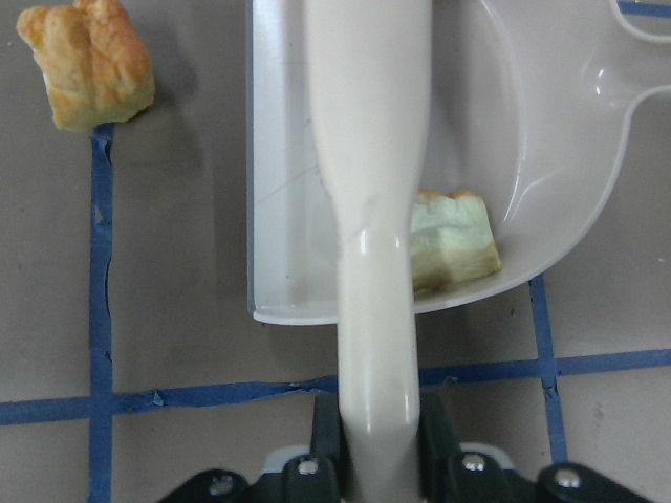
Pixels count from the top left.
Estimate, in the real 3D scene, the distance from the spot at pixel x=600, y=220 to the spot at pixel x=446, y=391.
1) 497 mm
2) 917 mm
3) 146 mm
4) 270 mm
3) 146 mm
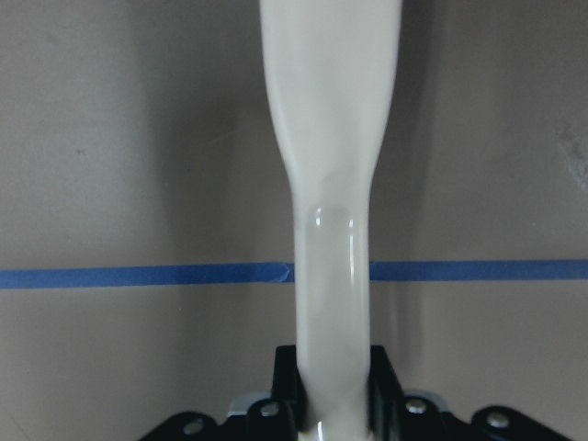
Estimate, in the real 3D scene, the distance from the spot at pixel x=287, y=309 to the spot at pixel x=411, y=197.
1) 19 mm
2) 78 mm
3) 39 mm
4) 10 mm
2) 78 mm
